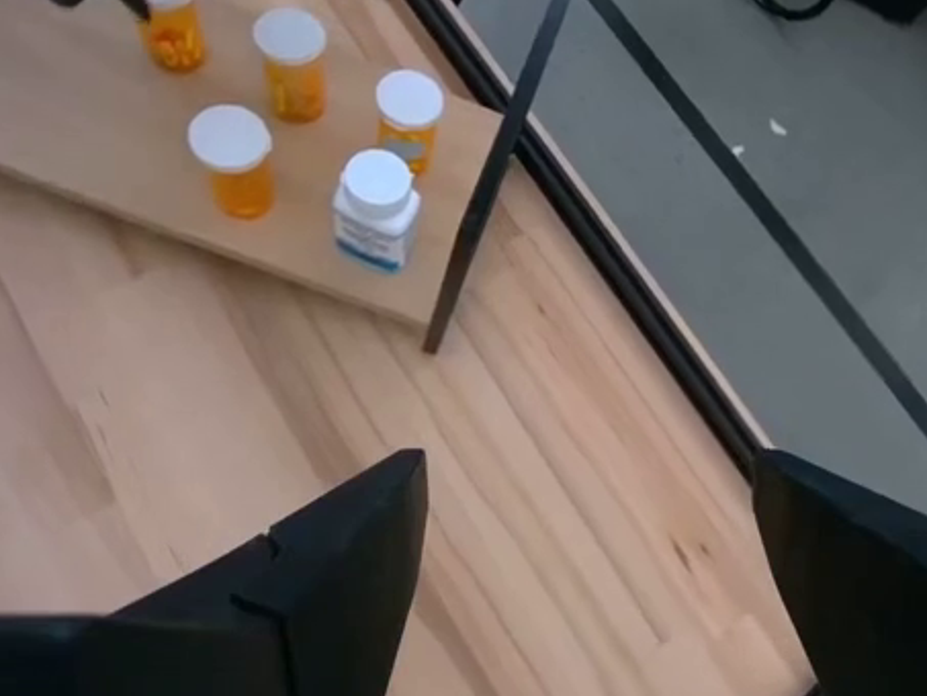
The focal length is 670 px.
If the white bottle @ (379, 201) tows the white cap @ (228, 134) behind it, which way is the pair heading in the image, left or right?
=> Right
In photo terms, if a rope tied to the white cap @ (228, 134) is pulled leftwards, does the white cap @ (228, 134) move away from the centre or toward the centre?
=> Away from the centre
